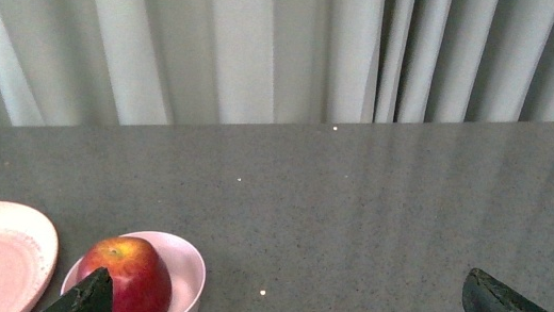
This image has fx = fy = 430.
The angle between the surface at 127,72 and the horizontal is 84°.
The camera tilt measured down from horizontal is 28°.
